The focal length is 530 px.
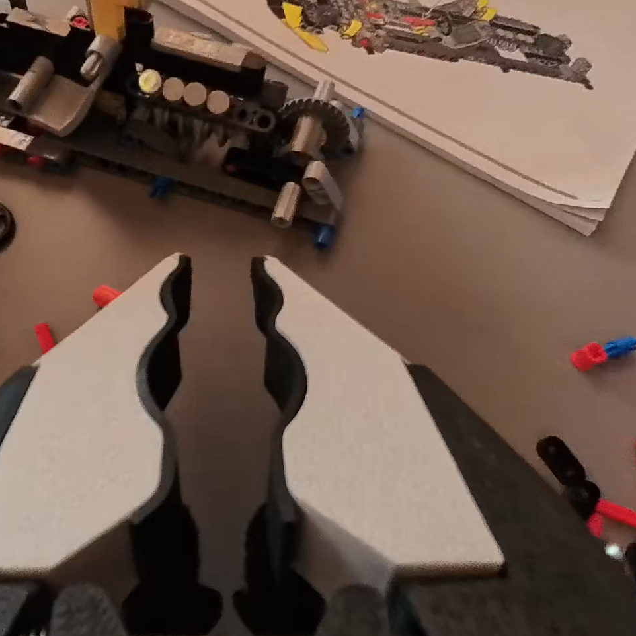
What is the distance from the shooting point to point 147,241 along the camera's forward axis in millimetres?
189

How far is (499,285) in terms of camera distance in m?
0.212

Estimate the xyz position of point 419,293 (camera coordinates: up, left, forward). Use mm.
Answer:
(10, -34, 203)

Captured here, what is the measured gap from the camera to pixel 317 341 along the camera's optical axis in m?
0.102

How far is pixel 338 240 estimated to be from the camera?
0.206 m

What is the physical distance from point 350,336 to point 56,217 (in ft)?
0.449

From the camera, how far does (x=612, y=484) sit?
0.606 ft

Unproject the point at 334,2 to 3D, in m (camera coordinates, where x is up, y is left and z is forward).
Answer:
(0.157, -0.005, 0.268)

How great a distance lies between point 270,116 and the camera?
0.607 feet

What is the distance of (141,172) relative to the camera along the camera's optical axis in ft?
0.639

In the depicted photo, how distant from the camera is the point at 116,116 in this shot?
0.658ft

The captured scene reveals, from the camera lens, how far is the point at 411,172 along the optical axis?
22.9 centimetres

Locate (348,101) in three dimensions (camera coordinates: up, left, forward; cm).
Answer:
(9.6, -1.1, 23.9)
